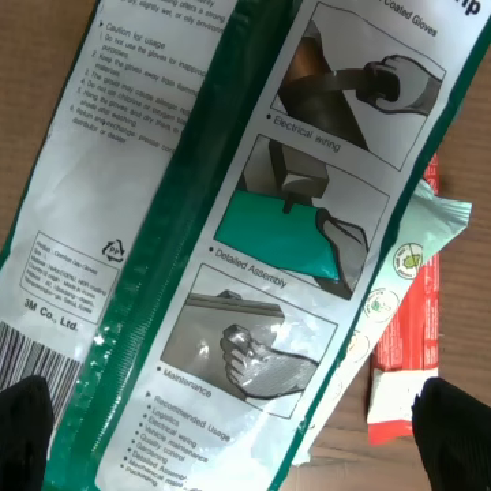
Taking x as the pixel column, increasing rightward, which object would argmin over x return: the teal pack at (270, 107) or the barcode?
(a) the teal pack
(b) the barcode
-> (b) the barcode
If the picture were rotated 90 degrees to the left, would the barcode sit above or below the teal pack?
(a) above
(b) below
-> (b) below
